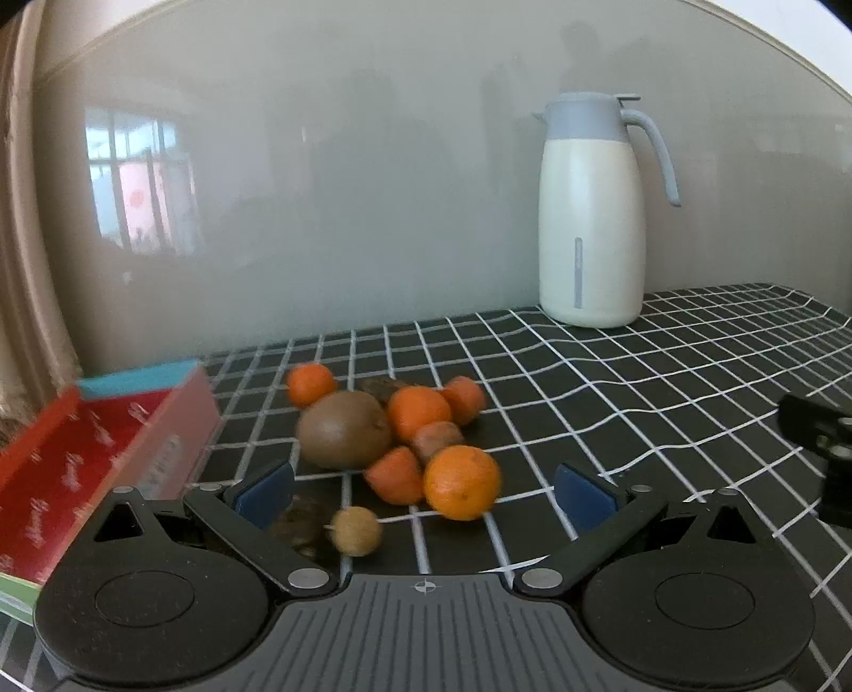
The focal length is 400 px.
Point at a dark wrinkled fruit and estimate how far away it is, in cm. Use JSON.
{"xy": [301, 525], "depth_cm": 17.5}
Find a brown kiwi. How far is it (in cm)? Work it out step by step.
Location: (344, 430)
Edges: (296, 430), (392, 430)
Span in pixels = 392 − 296 = 96 px
True span ≈ 5.8 cm
Distance from the camera = focal length × true span / span in pixels = 400 × 5.8 / 96 = 24.2 cm
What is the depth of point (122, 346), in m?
0.47
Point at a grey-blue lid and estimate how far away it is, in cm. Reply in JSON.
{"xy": [584, 120], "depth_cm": 33.0}
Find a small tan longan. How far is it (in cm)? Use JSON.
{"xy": [355, 531], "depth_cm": 17.8}
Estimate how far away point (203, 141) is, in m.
0.39
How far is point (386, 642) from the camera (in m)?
0.05
